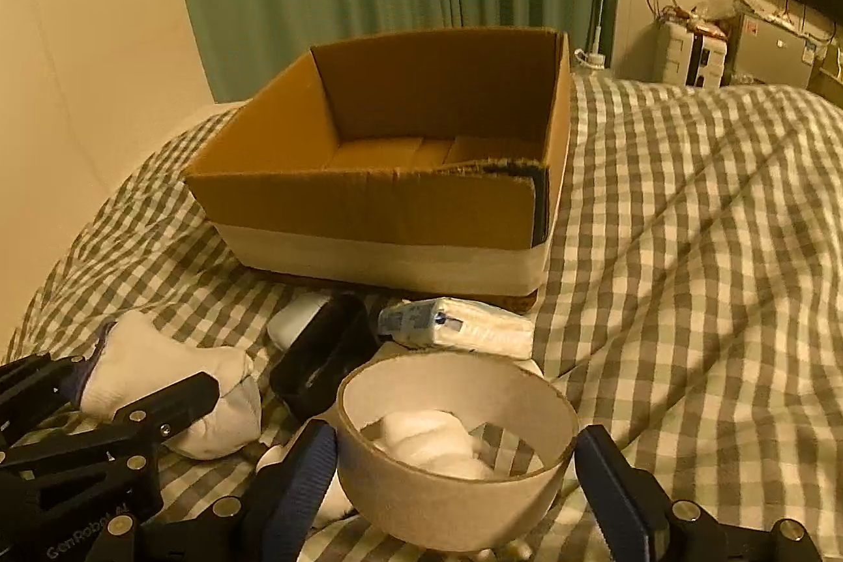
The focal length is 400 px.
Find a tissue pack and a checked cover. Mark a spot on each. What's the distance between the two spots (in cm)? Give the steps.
Tissue pack: pixel (458, 328), depth ≈ 17.7 cm
Checked cover: pixel (752, 308), depth ≈ 17.7 cm
Difference in the image plane ≈ 16.0 cm
Depth difference = 17.7 - 17.7 = 0.0 cm
Total distance = √(difference in the image plane² + depth difference²) = √(16.0² + 0.0²) = 16.0 cm
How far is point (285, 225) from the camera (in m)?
0.209
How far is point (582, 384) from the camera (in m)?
0.193
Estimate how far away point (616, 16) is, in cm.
146.1
